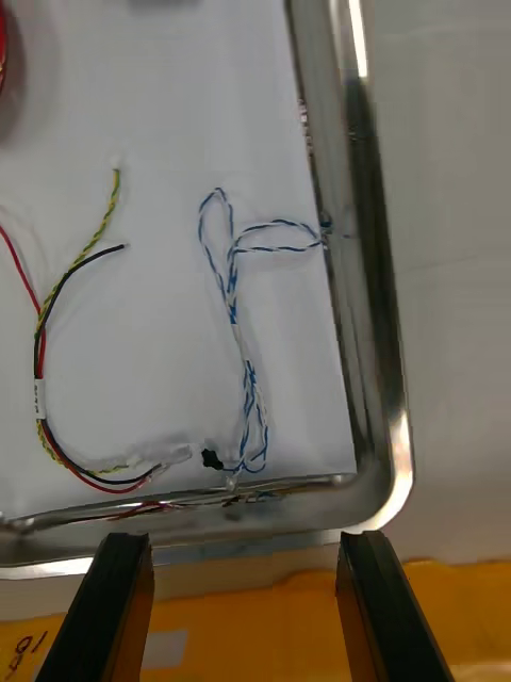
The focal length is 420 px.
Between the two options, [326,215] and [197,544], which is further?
[197,544]

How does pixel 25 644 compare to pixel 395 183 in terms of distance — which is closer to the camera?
pixel 395 183

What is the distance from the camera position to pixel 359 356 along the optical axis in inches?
8.10

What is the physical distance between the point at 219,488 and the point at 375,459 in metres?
0.088

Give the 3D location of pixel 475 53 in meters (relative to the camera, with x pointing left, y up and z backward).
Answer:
(-0.094, 0.118, -0.171)

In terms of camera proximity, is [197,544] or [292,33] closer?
[292,33]

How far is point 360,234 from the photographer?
0.558ft

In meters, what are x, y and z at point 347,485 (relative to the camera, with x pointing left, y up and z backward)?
(-0.054, -0.078, -0.225)

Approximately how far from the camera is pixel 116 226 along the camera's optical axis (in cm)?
19.8

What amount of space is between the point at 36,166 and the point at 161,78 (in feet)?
0.229

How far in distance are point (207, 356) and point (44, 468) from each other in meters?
0.121

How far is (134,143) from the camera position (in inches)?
7.35

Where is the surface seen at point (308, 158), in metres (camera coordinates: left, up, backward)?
(-0.027, 0.081, -0.185)

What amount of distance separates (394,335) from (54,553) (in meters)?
0.217

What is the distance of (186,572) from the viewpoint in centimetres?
26.7

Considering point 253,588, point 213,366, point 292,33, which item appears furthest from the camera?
point 253,588

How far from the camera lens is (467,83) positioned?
0.572 ft

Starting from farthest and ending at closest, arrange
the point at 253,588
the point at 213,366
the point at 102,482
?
the point at 253,588
the point at 102,482
the point at 213,366

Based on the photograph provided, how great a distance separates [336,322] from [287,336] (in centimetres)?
2.5

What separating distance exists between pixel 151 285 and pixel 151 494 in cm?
12.3

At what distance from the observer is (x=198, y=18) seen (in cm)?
17.1

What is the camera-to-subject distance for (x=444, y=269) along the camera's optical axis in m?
0.199

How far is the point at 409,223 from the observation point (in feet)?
0.633
